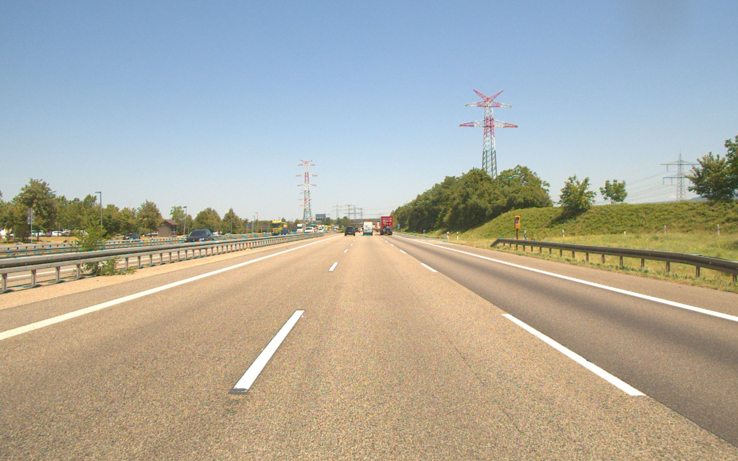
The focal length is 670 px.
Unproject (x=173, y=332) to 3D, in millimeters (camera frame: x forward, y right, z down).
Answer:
(9654, -2781, 1380)

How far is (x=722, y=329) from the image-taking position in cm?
1007

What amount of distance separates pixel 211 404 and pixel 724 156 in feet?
243

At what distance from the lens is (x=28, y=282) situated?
1879 cm

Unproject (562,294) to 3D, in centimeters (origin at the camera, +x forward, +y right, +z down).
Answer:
(1563, 452, 142)

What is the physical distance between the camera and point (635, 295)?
49.6ft

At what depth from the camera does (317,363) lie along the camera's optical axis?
300 inches

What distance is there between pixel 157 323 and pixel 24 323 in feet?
6.51

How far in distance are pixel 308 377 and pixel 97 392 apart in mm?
1979

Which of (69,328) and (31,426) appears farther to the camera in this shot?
(69,328)

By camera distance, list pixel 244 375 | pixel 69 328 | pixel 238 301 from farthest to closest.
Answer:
1. pixel 238 301
2. pixel 69 328
3. pixel 244 375

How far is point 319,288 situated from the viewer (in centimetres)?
1697

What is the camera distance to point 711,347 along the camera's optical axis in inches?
339

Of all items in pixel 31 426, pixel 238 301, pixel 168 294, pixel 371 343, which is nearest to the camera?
pixel 31 426

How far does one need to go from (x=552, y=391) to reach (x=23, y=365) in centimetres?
564

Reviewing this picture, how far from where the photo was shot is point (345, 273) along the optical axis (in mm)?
22345

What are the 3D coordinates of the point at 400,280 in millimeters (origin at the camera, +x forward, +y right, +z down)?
(19801, 917, 1388)

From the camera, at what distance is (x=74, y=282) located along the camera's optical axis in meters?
18.8

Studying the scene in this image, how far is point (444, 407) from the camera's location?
19.2 ft

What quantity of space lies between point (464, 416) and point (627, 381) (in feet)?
7.45

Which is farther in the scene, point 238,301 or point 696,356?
point 238,301

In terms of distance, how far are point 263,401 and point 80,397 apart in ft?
5.39

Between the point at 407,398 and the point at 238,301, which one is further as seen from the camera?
the point at 238,301
